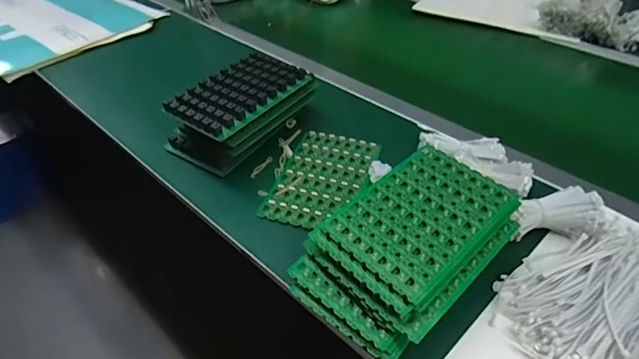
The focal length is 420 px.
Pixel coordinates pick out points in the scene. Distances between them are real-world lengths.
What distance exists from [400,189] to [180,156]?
335 mm

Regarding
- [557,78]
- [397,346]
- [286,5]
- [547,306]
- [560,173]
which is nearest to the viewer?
[397,346]

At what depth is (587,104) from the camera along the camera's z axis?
933mm

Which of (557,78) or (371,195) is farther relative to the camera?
(557,78)

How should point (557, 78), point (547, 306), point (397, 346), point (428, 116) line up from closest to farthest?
point (397, 346) < point (547, 306) < point (428, 116) < point (557, 78)

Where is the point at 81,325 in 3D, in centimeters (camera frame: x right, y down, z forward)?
(-66.0, 40.5, 117.3)

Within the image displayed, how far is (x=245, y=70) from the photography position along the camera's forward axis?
622 mm

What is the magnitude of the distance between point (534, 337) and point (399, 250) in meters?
0.158

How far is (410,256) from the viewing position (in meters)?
0.402

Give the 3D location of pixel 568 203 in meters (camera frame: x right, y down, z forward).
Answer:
(0.290, 0.028, 0.493)

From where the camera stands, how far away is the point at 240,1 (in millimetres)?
1068

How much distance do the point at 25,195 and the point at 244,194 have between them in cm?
126.2

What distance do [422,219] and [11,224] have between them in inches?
60.16

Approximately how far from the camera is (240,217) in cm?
53.9

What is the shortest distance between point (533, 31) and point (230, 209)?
0.775 metres

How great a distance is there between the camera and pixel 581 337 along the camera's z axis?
1.324 ft

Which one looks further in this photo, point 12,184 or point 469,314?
point 12,184

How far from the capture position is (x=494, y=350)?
1.364ft

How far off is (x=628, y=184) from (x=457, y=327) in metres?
0.754

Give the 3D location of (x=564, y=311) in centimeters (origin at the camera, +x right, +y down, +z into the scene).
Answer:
(24.5, 13.2, 42.4)

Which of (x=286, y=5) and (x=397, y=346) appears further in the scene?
(x=286, y=5)

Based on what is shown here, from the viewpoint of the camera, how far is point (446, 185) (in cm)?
46.7

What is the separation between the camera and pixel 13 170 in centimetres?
142.1
